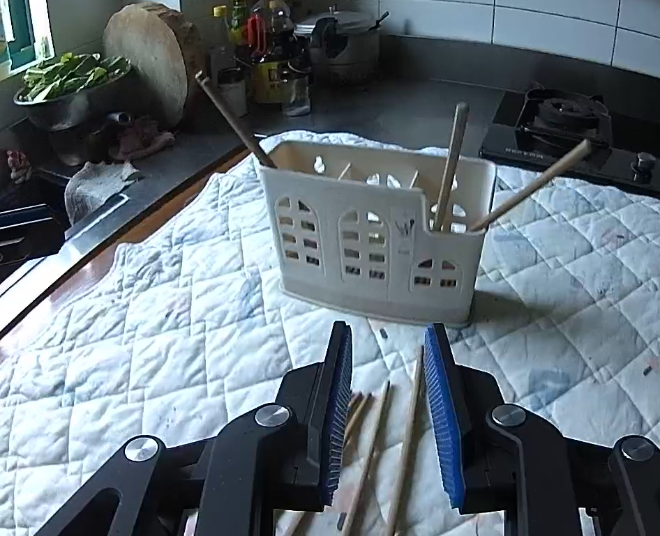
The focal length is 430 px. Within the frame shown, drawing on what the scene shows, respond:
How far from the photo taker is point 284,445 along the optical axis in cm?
7.8

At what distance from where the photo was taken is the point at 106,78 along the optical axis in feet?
2.391

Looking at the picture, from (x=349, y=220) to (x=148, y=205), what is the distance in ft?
1.449

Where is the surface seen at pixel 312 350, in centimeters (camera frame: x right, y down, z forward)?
(-1.6, 7.4, 37.8)

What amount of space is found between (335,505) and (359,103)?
86.9 cm

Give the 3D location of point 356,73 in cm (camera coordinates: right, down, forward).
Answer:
(6.0, -49.2, 101.1)

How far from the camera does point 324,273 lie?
0.397m

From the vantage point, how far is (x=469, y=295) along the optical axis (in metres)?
0.365

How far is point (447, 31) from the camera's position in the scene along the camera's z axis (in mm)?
1005

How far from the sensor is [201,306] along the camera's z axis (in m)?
0.435

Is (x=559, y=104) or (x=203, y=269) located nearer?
(x=203, y=269)

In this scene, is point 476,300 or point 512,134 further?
point 512,134

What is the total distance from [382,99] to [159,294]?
29.00 inches

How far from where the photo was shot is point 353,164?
38.2 centimetres

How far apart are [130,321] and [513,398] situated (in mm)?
381

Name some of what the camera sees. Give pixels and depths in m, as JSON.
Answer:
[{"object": "holder", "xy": [378, 242], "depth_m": 0.349}]

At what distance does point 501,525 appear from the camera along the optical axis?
0.787 feet

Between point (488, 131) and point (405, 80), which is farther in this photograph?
point (405, 80)
